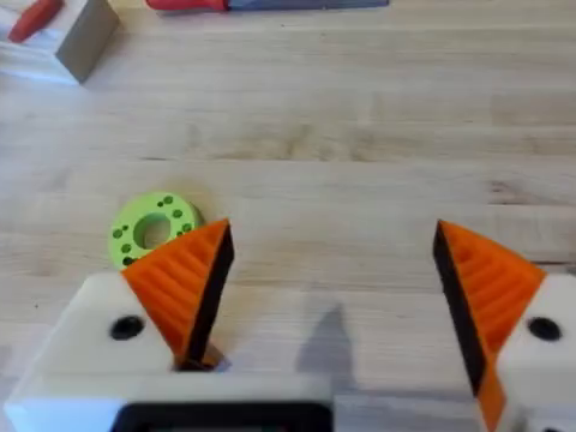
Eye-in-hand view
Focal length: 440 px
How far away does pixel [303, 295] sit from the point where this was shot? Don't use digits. Forty-one centimetres
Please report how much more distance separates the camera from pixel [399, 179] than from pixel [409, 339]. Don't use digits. Six centimetres
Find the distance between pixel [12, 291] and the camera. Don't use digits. Forty-six centimetres
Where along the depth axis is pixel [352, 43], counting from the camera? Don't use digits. Fifty-two centimetres
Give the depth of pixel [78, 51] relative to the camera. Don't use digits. Fifty-four centimetres
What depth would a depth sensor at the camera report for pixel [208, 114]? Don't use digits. Fifty-one centimetres
